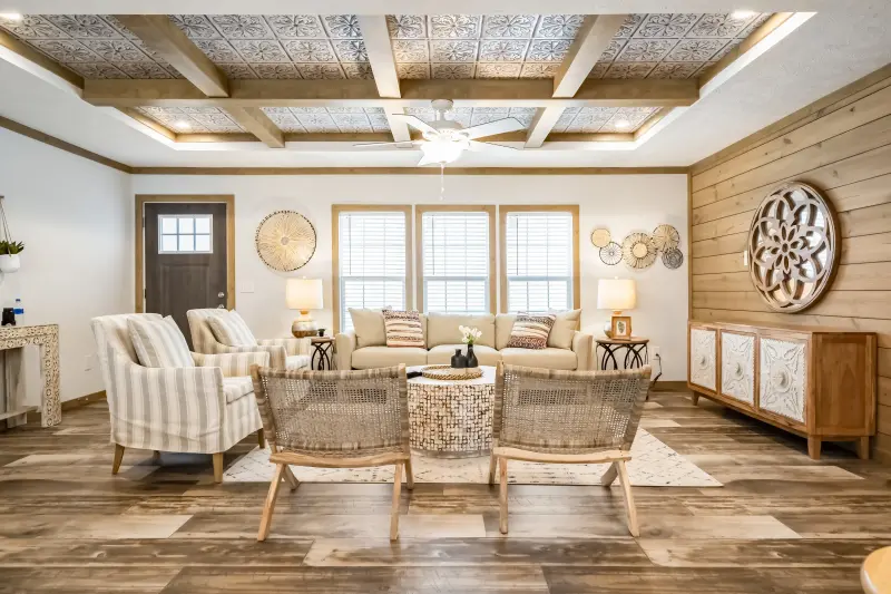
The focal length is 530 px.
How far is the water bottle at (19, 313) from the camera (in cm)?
466.8
